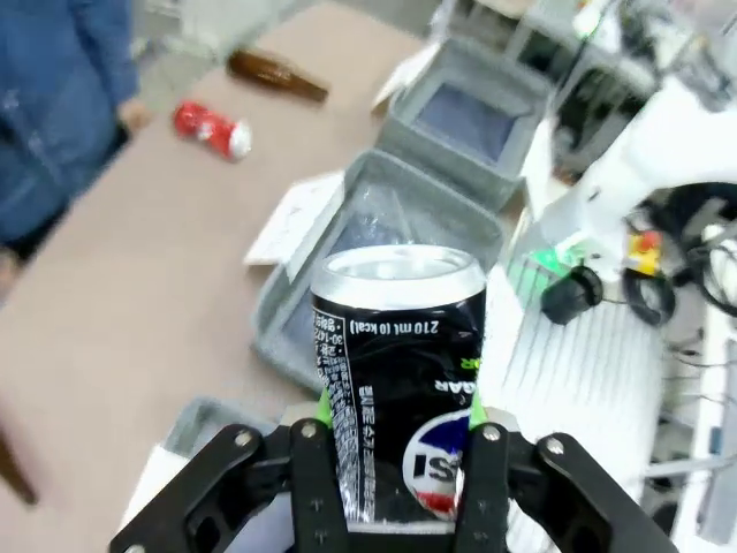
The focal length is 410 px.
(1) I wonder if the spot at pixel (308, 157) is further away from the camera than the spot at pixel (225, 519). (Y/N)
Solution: Y
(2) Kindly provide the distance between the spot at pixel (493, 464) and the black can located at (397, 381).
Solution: around 0.032 metres
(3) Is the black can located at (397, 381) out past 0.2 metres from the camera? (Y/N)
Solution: N
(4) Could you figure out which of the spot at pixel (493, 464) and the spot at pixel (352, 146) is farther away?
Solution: the spot at pixel (352, 146)
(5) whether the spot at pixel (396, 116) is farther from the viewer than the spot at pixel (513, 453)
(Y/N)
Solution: Y
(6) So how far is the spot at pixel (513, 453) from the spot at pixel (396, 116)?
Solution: around 0.500 metres
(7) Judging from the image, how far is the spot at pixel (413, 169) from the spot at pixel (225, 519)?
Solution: around 0.470 metres
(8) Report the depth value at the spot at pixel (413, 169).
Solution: around 0.500 metres
